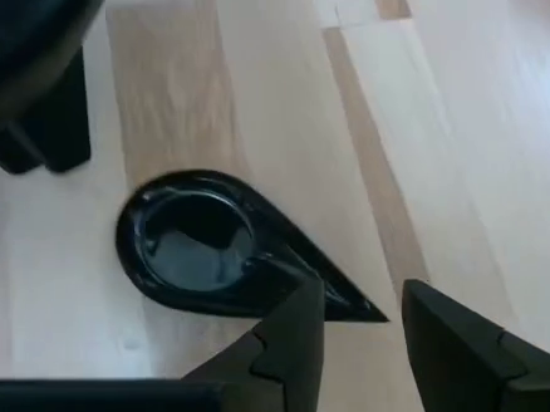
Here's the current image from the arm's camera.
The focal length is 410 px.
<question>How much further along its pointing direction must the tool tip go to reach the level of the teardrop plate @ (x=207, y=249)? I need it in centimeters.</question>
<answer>3.4 centimeters</answer>
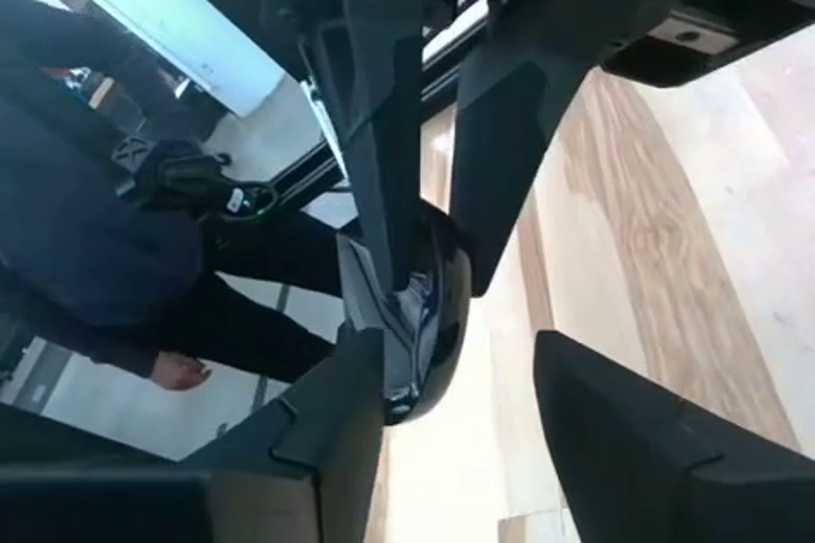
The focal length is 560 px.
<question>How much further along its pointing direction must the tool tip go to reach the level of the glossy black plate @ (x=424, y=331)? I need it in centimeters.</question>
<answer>1.2 centimeters</answer>
